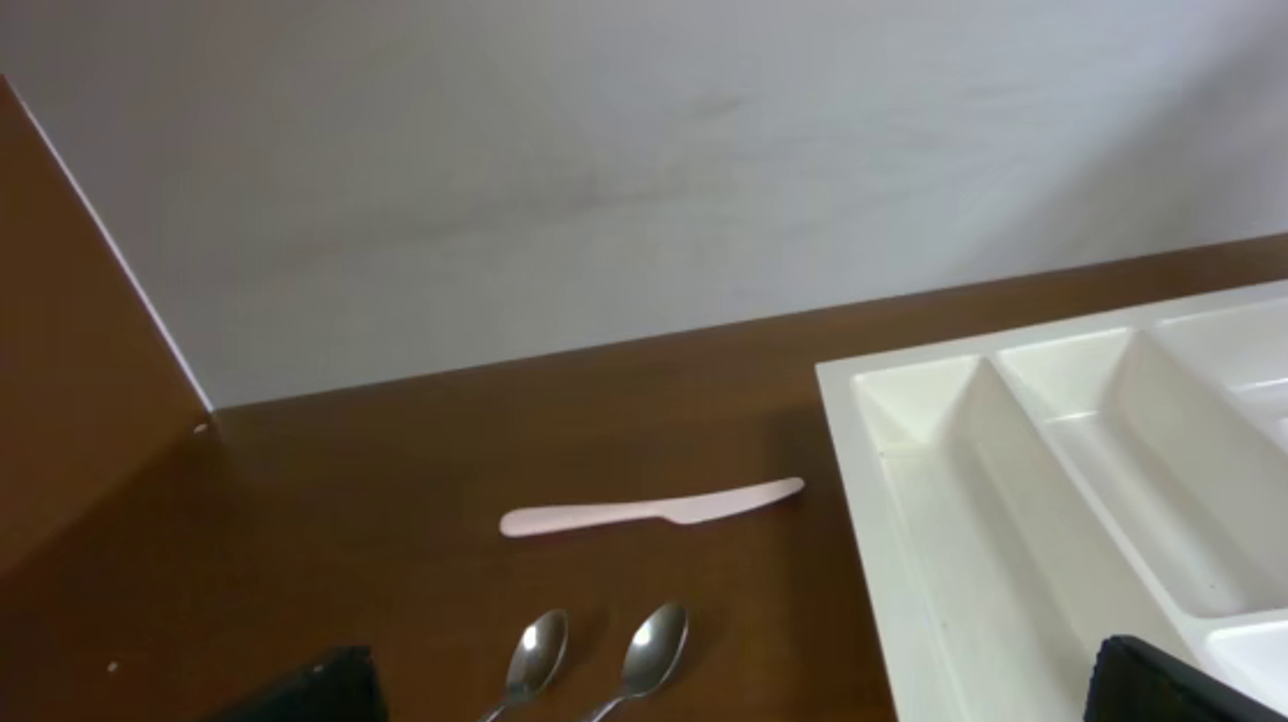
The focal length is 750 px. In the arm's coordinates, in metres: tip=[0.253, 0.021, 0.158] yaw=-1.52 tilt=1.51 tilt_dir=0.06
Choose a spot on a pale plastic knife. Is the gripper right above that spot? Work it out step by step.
Pale plastic knife: at (532, 520)
Spot straight below the gripper: below the picture
Error right in the picture: about -0.153 m
Error up in the picture: about 0.280 m
Picture right, in the arm's axes = (cos(yaw), sin(yaw)) = (cos(-1.52), sin(-1.52)) = (0.051, -0.999)
Picture up, in the arm's axes = (-sin(yaw), cos(yaw)) = (0.999, 0.051)
Move = error right * picture right + error up * picture up = -0.153 * (0.051, -0.999) + 0.280 * (0.999, 0.051) = (0.272, 0.167) m
Target = tip + move = (0.253, 0.021) + (0.272, 0.167) = (0.525, 0.188) m
Distance to move = sqrt(0.272^2 + 0.167^2) = 0.319 m
Lined up (within 0.02 m)? 0.319 >= 0.02, so no
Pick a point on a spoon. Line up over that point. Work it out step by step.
Spoon: at (659, 637)
Spot straight below the gripper: below the picture
Error right in the picture: about -0.062 m
Error up in the picture: about 0.160 m
Picture right, in the arm's axes = (cos(yaw), sin(yaw)) = (cos(-1.52), sin(-1.52)) = (0.051, -0.999)
Picture up, in the arm's axes = (-sin(yaw), cos(yaw)) = (0.999, 0.051)
Move = error right * picture right + error up * picture up = -0.062 * (0.051, -0.999) + 0.160 * (0.999, 0.051) = (0.157, 0.070) m
Target = tip + move = (0.253, 0.021) + (0.157, 0.070) = (0.410, 0.091) m
Distance to move = sqrt(0.157^2 + 0.070^2) = 0.172 m
Lined up to begin with (within 0.02 m)? 0.172 >= 0.02, so no
